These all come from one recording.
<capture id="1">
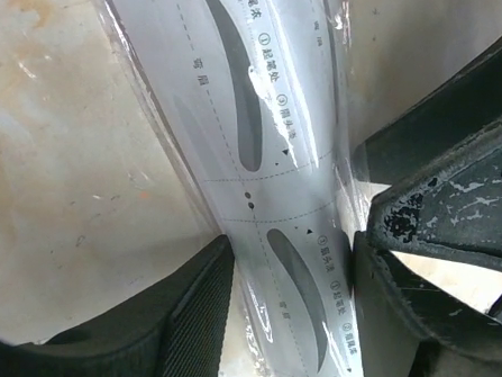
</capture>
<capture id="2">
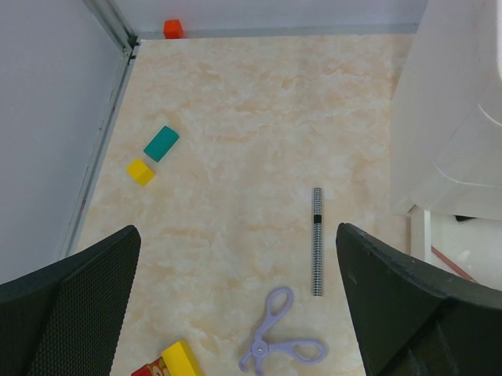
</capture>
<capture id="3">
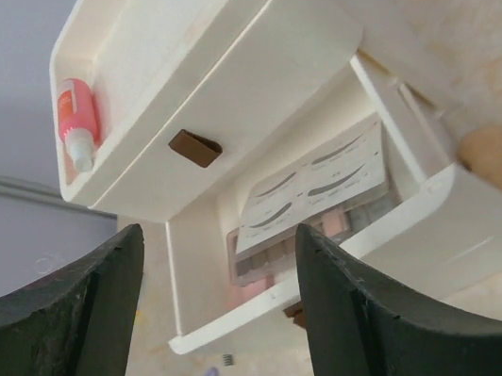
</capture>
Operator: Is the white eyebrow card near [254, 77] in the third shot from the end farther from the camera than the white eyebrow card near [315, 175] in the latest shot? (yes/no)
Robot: no
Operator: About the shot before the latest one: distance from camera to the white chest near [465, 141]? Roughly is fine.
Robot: 221 millimetres
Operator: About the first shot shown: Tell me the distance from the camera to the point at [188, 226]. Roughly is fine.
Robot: 145 millimetres
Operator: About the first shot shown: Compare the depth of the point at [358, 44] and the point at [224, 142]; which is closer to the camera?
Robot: the point at [224, 142]
